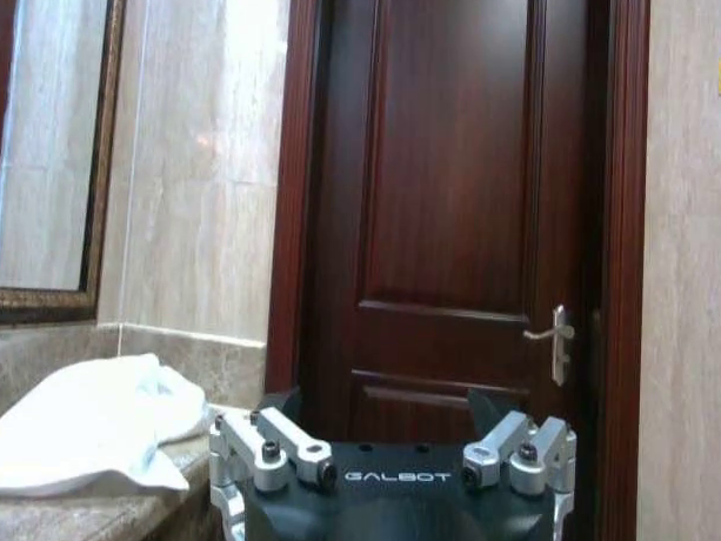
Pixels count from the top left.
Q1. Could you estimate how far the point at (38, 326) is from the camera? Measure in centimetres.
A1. 74.2 cm

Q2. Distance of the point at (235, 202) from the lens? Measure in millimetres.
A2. 961 mm

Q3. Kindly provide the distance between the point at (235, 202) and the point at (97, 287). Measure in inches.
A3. 13.1 in

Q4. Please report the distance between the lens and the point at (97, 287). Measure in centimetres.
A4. 86.8 cm

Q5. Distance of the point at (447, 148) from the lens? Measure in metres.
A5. 1.001 m

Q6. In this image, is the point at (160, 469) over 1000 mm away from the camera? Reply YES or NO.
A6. NO

